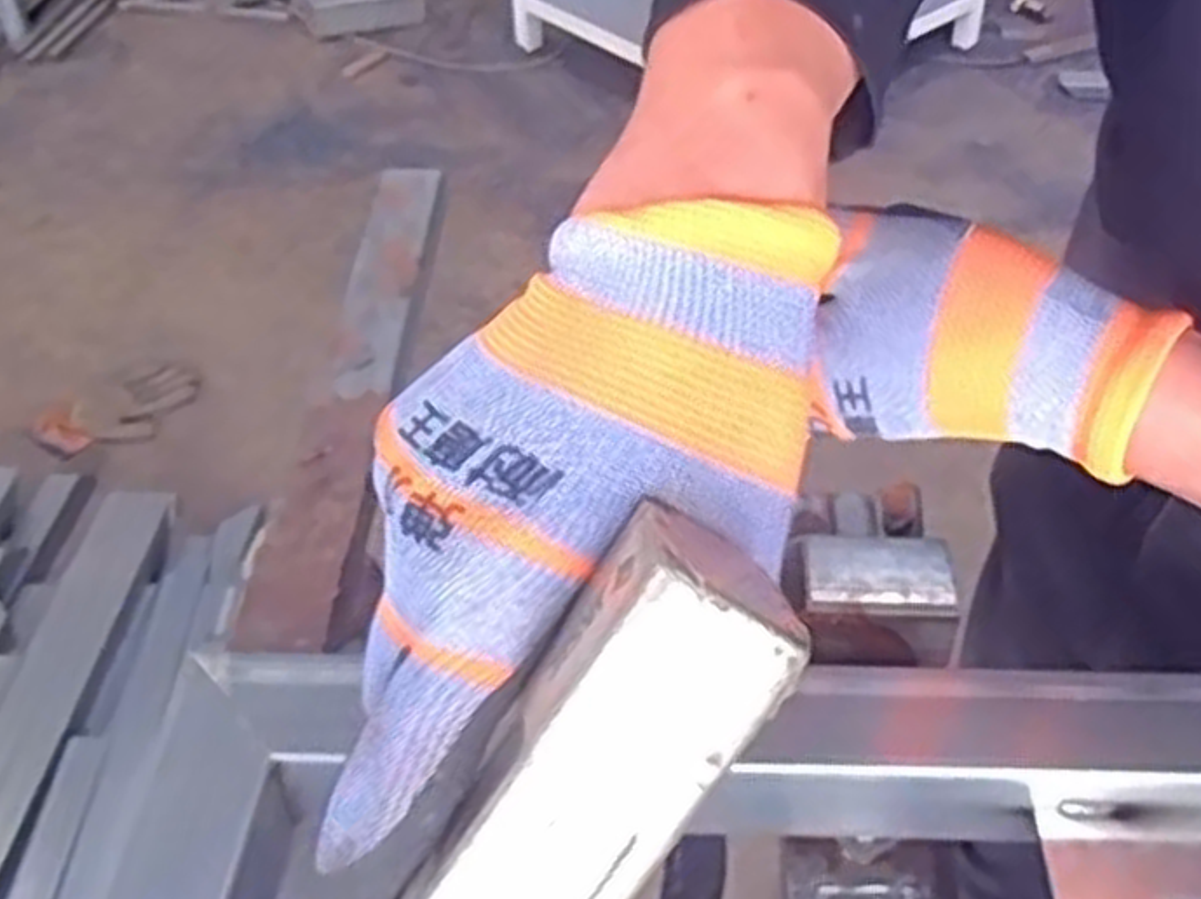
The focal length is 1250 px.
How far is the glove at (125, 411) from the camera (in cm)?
178.4
